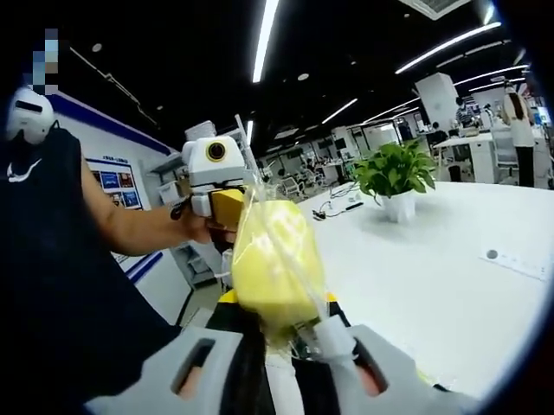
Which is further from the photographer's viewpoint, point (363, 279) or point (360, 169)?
point (360, 169)

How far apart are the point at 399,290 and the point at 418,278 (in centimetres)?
6.4

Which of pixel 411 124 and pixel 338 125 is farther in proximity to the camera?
pixel 338 125

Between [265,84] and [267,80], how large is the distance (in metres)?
0.102

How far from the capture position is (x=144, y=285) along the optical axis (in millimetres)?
1417

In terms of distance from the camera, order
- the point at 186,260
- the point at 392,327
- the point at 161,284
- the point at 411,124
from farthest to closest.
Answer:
the point at 411,124 → the point at 186,260 → the point at 161,284 → the point at 392,327

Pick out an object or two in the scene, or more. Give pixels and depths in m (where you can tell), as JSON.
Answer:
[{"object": "white table", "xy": [433, 285]}, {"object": "yellow silicone block", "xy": [275, 259], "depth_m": 0.076}, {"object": "clear plastic bag", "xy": [251, 203]}, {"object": "potted plant", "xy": [394, 177], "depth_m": 0.507}]

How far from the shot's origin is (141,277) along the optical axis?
1.442 m

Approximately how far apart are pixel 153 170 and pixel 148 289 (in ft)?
5.431

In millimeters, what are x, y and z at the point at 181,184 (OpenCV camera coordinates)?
(-1303, -275, 2206)

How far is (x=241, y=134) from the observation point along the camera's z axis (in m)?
2.127

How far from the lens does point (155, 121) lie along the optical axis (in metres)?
2.526

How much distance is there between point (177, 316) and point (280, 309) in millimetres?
2452

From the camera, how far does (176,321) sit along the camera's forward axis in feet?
5.283

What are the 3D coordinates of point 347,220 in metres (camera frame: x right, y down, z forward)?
(0.363, 0.079, 0.904)

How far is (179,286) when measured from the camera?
6.814 ft

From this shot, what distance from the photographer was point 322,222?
1.015m

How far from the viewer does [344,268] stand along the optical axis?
527 mm
